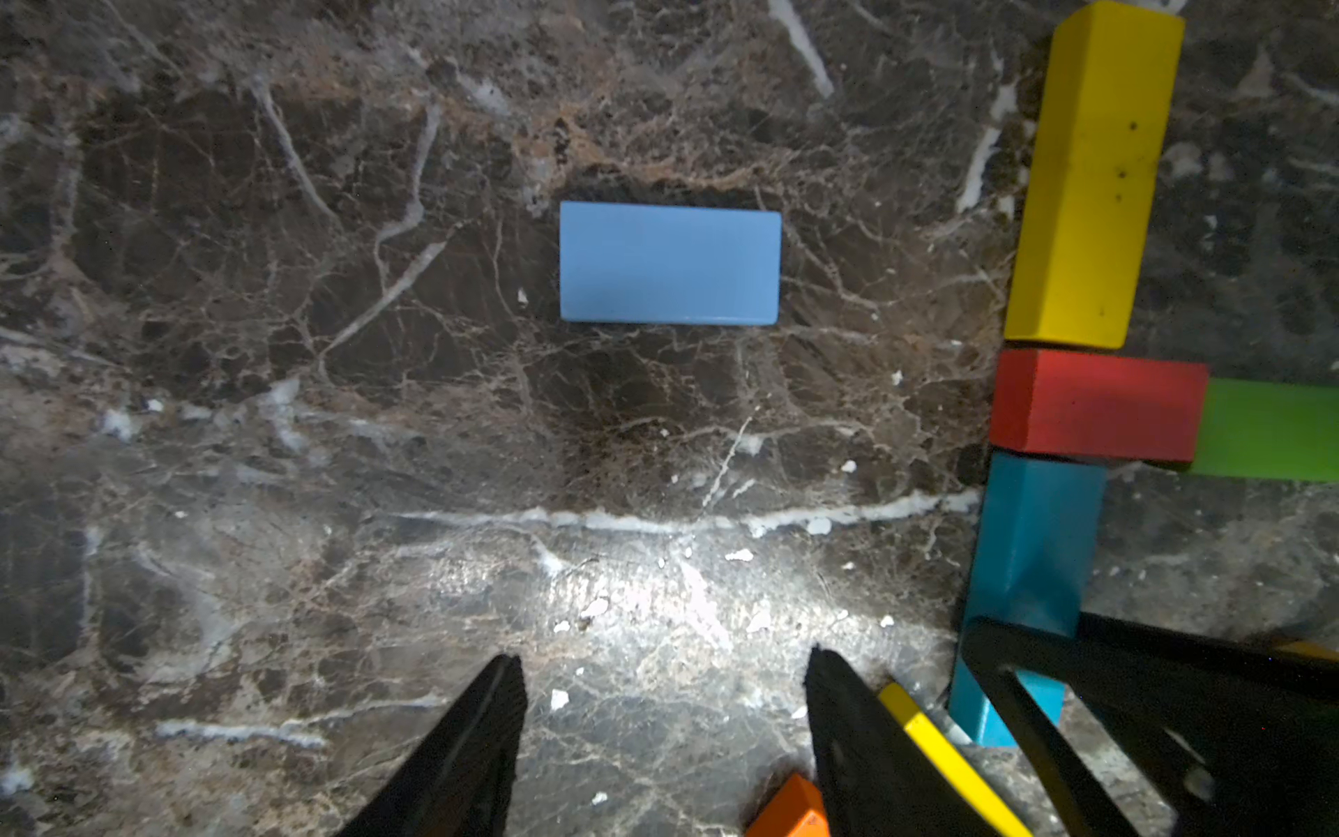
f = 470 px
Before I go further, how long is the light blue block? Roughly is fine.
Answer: 6 cm.
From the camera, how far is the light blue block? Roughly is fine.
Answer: 13 cm.
